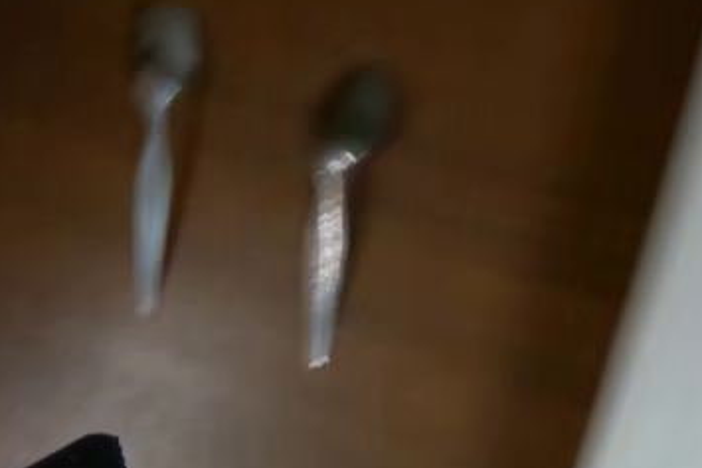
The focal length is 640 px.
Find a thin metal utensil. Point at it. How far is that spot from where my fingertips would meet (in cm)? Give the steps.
Where the fingertips would meet: pixel (431, 465), depth ≈ 9.5 cm
Thin metal utensil: pixel (362, 105), depth ≈ 25.1 cm
Forward = object depth - fingertip depth = 25.1 - 9.5 = 15.6 cm
Right of the fingertips ≈ -2.8 cm
Down from the fingertips ≈ -8.6 cm
Straight-line distance = √(forward² + right² + down²) = √(15.6² + (-2.8)² + (-8.6)²) = 18.0 cm
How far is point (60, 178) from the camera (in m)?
0.290
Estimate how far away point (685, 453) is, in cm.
25.2
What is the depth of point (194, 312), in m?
0.290
